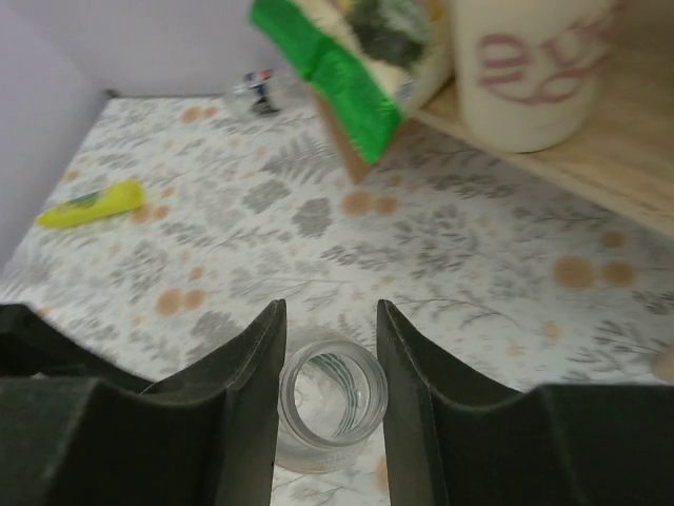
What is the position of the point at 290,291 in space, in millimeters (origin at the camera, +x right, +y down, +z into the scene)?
(-59, 42, 514)

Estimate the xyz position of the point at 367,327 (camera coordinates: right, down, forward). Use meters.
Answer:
(0.033, 0.078, 0.464)

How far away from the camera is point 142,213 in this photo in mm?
659

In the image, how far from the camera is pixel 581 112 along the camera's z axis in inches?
9.05

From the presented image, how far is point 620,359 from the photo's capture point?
0.376m

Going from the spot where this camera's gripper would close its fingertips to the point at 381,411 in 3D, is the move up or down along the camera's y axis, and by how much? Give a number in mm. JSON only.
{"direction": "down", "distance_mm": 27}

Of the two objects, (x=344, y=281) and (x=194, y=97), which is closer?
(x=344, y=281)

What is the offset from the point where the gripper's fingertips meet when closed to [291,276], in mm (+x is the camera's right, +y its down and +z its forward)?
(-57, 5, 374)

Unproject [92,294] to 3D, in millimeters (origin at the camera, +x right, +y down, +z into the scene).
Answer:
(-369, 56, 618)

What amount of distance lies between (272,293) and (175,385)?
0.450 meters

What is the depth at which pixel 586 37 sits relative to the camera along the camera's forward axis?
0.184 metres

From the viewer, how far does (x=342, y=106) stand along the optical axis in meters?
0.295

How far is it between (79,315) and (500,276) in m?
0.584

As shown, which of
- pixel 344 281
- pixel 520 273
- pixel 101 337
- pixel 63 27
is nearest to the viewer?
pixel 520 273

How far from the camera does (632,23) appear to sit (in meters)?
0.271

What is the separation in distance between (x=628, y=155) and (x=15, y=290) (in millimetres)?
834

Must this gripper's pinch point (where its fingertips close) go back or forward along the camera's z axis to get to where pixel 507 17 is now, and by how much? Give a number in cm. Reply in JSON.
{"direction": "forward", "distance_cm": 3.1}

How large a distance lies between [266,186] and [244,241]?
0.092 metres

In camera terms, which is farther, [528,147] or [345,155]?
[345,155]

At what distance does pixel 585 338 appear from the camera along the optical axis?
39.2 centimetres

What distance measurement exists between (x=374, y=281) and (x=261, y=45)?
414 mm

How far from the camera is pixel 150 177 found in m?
0.690

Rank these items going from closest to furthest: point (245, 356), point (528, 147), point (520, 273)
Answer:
1. point (245, 356)
2. point (528, 147)
3. point (520, 273)

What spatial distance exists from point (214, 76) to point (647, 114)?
2.176ft

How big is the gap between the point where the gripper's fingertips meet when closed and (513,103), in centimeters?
15.4

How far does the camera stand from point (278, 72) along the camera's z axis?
628mm

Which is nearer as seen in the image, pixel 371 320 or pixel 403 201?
pixel 371 320
